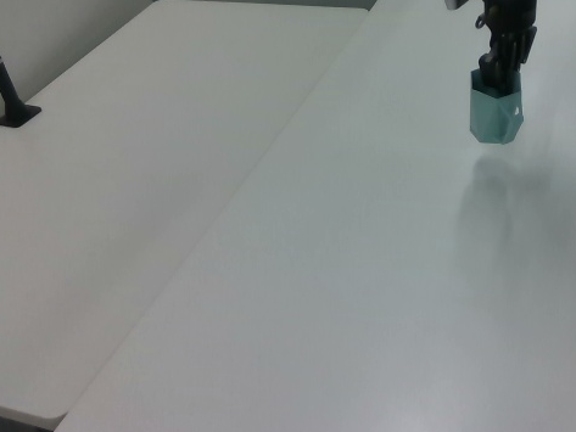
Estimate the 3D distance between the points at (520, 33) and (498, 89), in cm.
9.5
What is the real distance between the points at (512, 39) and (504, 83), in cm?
7.7
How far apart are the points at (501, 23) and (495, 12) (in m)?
0.018
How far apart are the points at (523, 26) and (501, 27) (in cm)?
3.1
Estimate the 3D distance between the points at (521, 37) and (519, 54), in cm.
3.0
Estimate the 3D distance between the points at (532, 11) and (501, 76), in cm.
10.5
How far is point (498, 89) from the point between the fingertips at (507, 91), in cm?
2.4
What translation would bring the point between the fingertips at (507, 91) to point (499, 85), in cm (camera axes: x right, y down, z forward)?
-1.6, -0.7, -2.3
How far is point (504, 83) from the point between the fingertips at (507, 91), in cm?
3.5
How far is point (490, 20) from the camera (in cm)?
107.0
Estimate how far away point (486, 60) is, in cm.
108.0
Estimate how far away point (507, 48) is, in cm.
109.4
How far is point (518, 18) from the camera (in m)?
1.052
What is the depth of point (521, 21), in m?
1.055
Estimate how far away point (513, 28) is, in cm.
106.0
